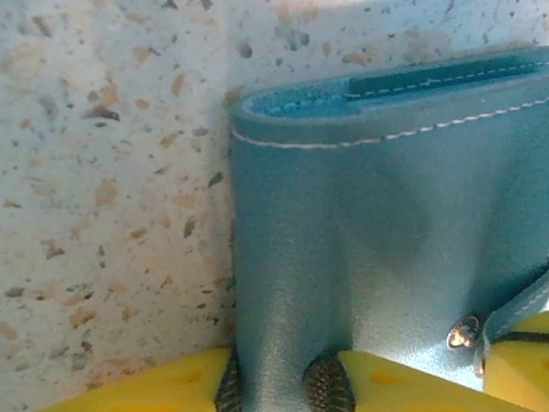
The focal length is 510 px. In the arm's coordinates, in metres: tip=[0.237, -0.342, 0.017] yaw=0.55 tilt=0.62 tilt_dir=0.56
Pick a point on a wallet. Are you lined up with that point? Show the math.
Wallet: at (409, 215)
Spot straight below the gripper: (285, 374)
Gap right in the picture ≈ 0.015 m
Gap up in the picture ≈ 0.033 m
Picture right, in the arm's axes = (cos(yaw), sin(yaw)) = (cos(0.55), sin(0.55)) = (0.853, 0.523)
Picture up, in the arm's axes = (-sin(yaw), cos(yaw)) = (-0.523, 0.853)
Move = gap right * picture right + gap up * picture up = 0.015 * (0.853, 0.523) + 0.033 * (-0.523, 0.853) = (-0.004, 0.036) m
New position = tip + move = (0.237, -0.342) + (-0.004, 0.036) = (0.233, -0.306) m
Length of the move = sqrt((-0.004)^2 + 0.036^2) = 0.036 m
Lined up (within 0.02 m)? 0.036 >= 0.02, so no
